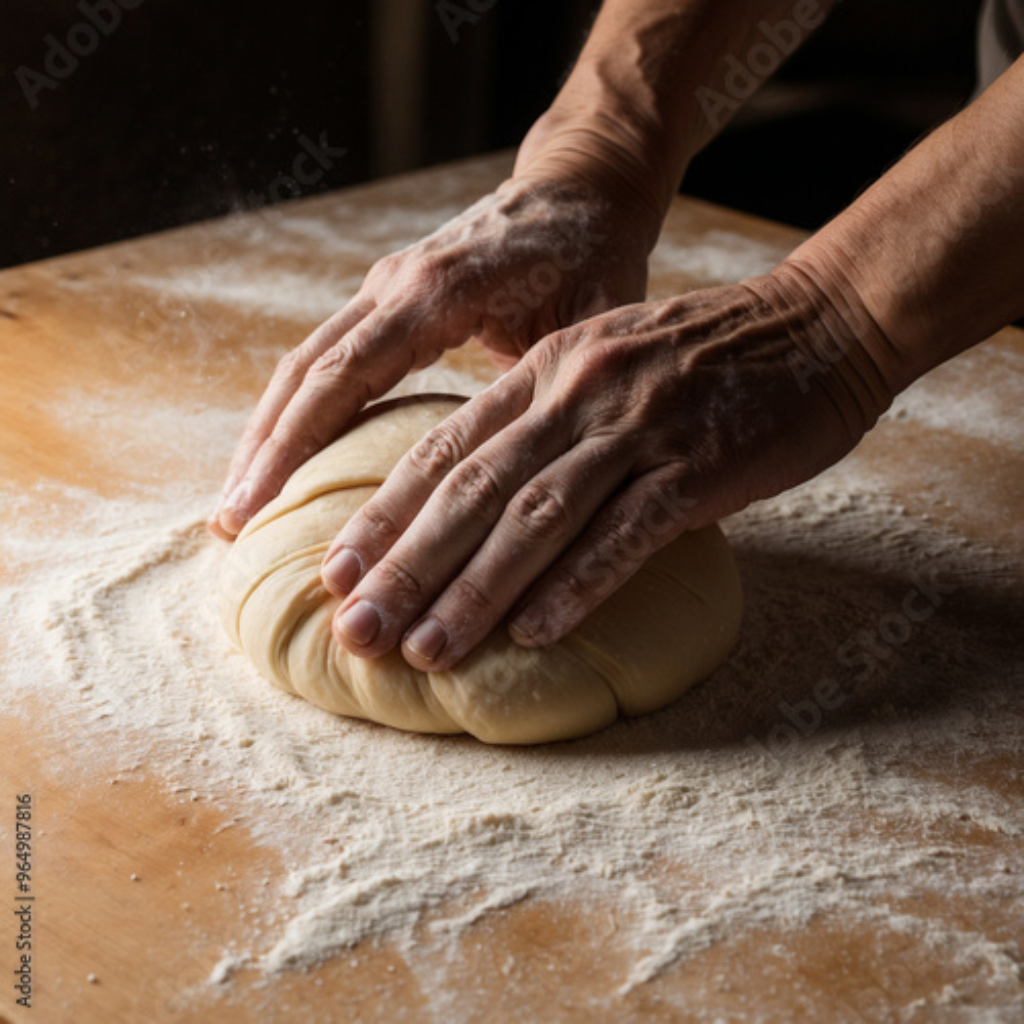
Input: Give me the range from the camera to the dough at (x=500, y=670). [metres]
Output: 0.655 metres
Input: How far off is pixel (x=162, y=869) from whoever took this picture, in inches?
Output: 23.8 inches
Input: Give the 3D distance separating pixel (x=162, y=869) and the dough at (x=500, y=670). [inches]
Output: 5.1 inches
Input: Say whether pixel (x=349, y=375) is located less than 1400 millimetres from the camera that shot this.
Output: Yes
